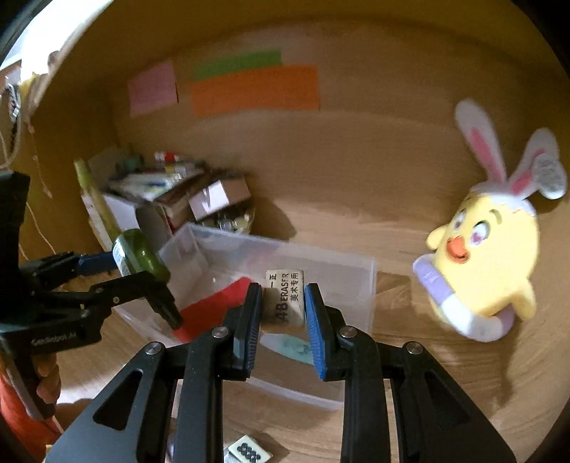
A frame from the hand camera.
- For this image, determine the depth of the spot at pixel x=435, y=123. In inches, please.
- 7.9 inches
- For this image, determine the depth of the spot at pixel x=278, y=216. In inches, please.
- 14.8 inches
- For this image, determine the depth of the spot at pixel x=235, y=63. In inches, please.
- 9.3 inches
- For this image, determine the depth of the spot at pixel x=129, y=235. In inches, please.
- 6.1 inches
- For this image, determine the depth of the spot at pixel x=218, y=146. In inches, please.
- 13.1 inches
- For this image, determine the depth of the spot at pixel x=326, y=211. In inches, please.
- 13.4 inches
